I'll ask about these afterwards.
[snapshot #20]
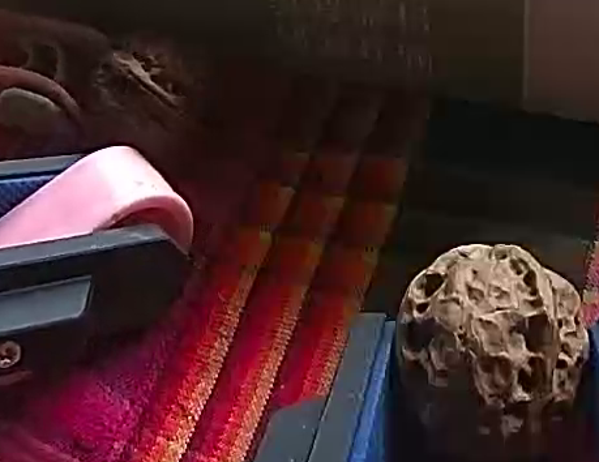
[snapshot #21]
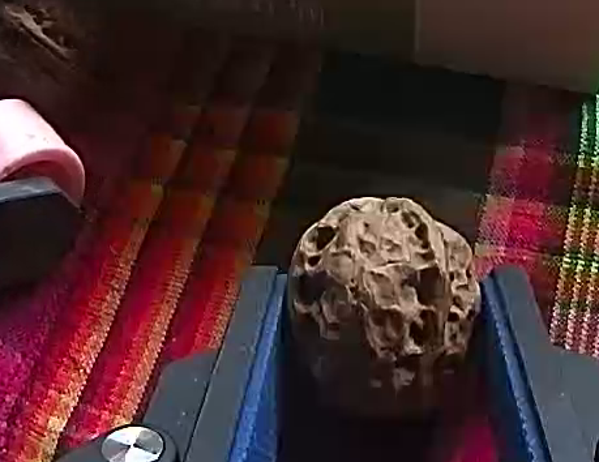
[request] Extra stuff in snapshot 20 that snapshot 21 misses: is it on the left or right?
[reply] Left.
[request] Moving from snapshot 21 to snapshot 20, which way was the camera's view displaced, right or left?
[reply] Left.
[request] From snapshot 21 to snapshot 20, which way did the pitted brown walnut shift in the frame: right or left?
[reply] Right.
